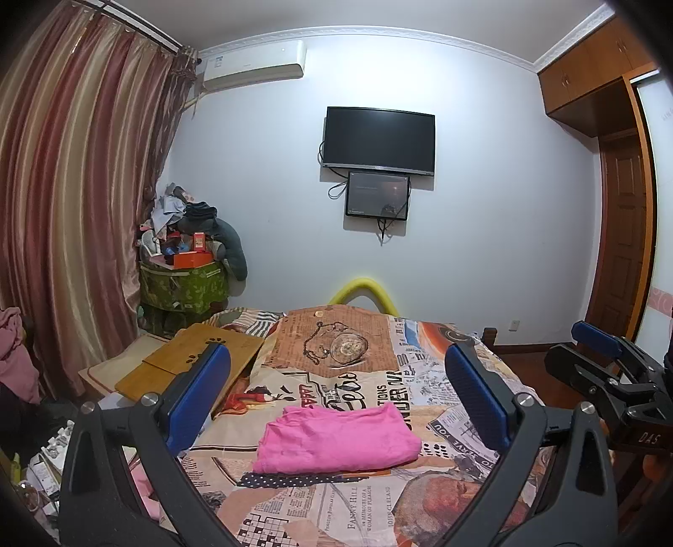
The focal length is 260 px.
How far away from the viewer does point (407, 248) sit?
169.4cm

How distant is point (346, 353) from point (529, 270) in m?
1.691

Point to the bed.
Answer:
(362, 513)

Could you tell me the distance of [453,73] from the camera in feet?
4.544

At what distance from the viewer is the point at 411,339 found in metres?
0.915

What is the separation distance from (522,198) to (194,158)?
8.405 feet

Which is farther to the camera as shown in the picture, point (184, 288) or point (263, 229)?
point (263, 229)

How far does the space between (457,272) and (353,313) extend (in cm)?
101.3

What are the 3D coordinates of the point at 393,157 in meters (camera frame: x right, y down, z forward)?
(0.356, -0.731, 1.517)

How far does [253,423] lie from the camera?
0.443 m

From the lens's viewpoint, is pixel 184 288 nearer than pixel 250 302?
Yes

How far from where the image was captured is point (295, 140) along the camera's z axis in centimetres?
162.3

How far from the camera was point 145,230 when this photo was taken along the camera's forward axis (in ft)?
4.882

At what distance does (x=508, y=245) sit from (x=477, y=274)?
343 millimetres

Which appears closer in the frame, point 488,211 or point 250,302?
point 488,211

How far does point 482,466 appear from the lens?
1.001 ft

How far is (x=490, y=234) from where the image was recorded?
161.1 centimetres

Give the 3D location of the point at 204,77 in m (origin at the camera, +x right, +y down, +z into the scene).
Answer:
(-1.057, -1.555, 1.424)
